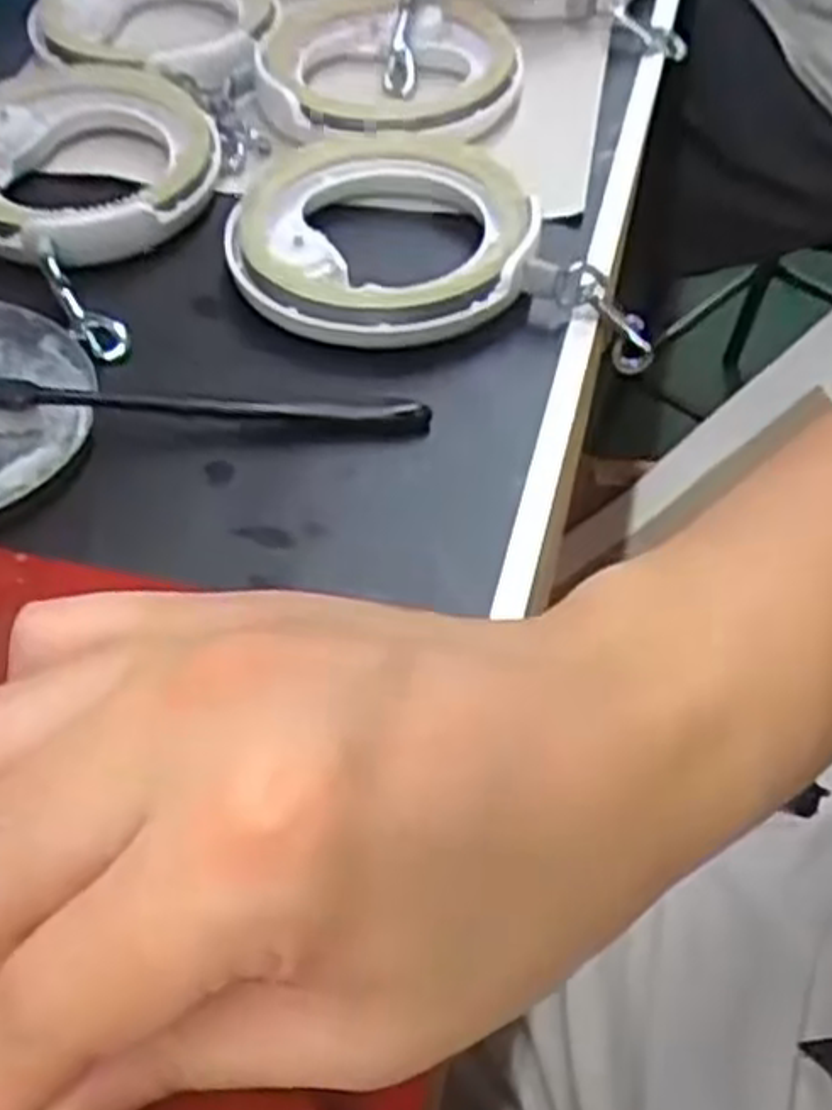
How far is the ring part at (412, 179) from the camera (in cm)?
48.0
